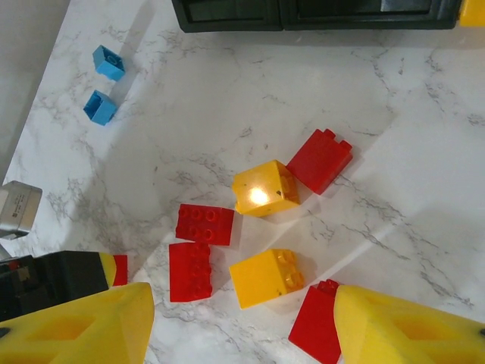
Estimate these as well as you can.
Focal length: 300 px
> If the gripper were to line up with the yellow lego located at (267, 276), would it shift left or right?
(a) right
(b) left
(a) right
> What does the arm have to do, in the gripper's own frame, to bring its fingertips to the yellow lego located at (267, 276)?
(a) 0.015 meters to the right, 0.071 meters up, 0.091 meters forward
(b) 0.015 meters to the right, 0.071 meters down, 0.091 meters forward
(b) 0.015 meters to the right, 0.071 meters down, 0.091 meters forward
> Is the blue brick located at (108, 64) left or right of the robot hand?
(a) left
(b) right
(a) left
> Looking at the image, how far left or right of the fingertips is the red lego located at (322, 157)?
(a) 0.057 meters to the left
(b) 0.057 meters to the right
(b) 0.057 meters to the right
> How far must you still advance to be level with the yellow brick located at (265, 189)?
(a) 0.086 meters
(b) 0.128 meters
(b) 0.128 meters
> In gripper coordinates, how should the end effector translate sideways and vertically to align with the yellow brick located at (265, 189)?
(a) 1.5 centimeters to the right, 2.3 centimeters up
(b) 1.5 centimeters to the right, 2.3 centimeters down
(b) 1.5 centimeters to the right, 2.3 centimeters down
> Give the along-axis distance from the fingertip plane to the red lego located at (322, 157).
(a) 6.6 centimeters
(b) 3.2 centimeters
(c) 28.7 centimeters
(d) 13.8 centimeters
(d) 13.8 centimeters
